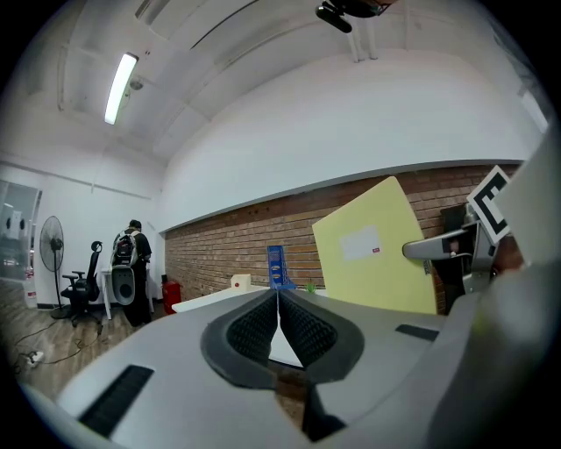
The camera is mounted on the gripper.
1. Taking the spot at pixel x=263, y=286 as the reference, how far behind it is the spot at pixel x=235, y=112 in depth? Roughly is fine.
34 centimeters behind.
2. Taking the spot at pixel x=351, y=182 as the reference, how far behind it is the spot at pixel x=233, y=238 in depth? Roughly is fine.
42 centimeters behind.
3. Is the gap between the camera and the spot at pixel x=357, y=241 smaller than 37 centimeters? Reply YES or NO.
YES
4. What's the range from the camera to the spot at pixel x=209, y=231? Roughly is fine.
The depth is 144 centimeters.
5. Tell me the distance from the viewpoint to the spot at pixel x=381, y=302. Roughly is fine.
It's 19 centimeters away.
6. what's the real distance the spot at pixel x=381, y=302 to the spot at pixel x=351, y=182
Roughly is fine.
Estimated: 83 centimeters.
